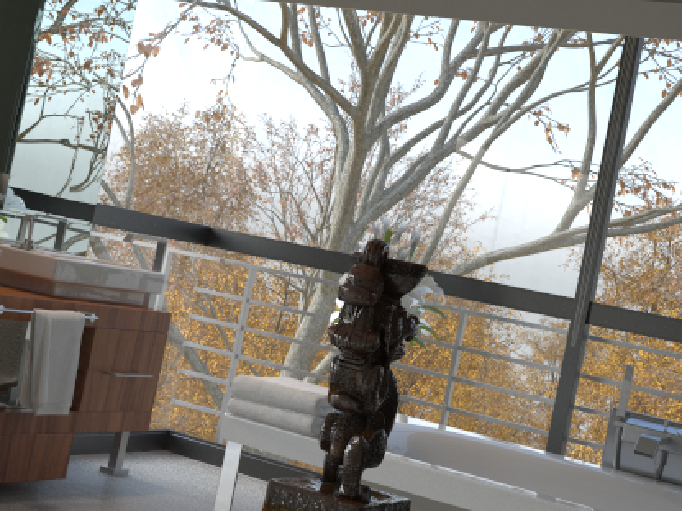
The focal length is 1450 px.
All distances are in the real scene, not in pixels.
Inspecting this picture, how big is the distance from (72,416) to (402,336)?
3720 mm

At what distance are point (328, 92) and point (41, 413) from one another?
13.7 m

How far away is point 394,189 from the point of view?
2167 cm

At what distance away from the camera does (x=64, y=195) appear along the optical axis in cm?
575

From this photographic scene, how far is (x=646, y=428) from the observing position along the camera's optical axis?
5351mm

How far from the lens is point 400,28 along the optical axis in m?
19.8

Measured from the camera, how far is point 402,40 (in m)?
19.0

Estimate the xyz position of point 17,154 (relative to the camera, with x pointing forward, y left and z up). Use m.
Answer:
(5.44, 1.23, 0.38)

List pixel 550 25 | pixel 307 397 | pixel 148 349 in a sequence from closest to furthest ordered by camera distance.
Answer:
pixel 307 397
pixel 148 349
pixel 550 25

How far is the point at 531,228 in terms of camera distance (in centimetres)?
814

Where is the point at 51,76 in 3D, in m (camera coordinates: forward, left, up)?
(5.54, 1.12, 0.70)

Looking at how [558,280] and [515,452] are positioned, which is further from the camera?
[558,280]

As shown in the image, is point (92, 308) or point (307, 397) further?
point (92, 308)

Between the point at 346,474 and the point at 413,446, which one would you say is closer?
the point at 346,474

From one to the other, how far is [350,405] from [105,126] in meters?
4.40

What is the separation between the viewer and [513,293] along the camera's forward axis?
6.23 m

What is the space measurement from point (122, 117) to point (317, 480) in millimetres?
6514

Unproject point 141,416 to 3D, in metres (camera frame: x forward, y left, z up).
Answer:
(5.72, 0.79, -0.64)

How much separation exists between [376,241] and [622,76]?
4.57 metres

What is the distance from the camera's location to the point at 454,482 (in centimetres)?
425

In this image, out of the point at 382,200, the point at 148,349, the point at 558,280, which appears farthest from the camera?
the point at 382,200

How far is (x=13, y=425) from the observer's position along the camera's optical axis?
4.99 meters

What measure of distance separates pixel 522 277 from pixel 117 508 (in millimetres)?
3420
